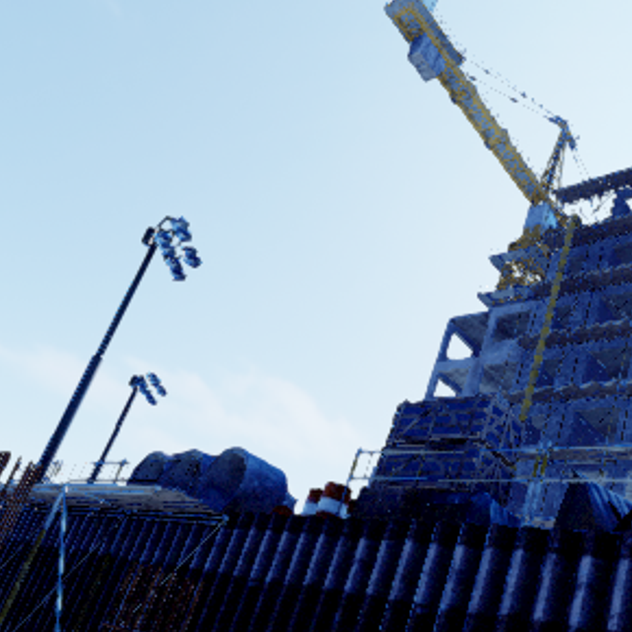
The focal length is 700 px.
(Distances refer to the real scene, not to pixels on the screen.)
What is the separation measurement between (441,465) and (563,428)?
2950cm

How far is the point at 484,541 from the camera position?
9.12 meters

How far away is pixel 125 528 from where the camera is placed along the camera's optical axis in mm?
16610

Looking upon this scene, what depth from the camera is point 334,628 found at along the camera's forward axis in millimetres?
10034

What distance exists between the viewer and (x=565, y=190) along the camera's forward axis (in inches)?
1900

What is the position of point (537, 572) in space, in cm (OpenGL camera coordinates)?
(281, -327, -822)

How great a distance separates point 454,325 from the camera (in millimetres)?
51922

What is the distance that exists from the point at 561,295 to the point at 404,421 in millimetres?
34536

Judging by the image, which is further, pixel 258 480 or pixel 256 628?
pixel 258 480

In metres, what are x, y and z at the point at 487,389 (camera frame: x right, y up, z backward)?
(12.53, -5.34, -50.00)

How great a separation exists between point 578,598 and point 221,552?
7.85 metres

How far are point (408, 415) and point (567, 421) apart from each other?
28.6 metres

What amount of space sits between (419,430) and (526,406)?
27612mm

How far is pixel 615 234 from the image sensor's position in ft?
144

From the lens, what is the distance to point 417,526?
32.9ft

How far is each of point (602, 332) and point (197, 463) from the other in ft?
95.7

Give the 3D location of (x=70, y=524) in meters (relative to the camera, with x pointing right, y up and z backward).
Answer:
(-6.22, -5.49, -18.86)

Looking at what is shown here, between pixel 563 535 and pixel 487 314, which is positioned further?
pixel 487 314

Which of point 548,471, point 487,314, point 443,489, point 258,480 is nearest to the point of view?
point 443,489

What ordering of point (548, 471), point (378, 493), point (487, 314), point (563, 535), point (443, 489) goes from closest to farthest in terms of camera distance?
point (563, 535), point (443, 489), point (378, 493), point (548, 471), point (487, 314)

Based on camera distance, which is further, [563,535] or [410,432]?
[410,432]

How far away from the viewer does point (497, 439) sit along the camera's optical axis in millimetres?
11779

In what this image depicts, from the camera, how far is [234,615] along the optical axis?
12160 mm
